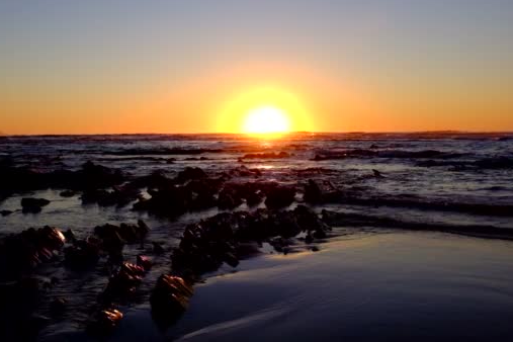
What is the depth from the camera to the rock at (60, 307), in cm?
730.1
